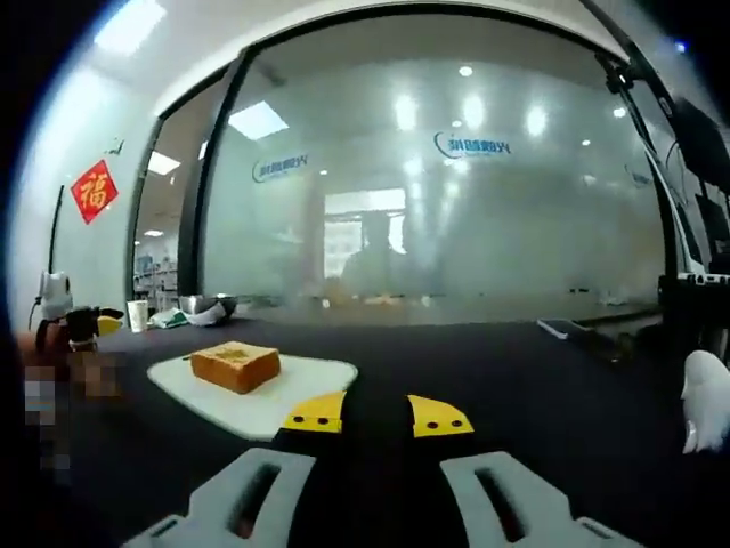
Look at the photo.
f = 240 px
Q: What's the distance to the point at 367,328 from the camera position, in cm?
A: about 56.8 cm
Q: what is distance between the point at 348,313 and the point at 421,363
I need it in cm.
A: about 41.0 cm
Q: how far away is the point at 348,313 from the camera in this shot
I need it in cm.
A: about 70.7 cm
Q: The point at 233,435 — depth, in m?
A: about 0.136 m
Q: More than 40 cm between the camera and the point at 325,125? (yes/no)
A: yes
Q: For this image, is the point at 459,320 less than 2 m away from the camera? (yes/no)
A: yes
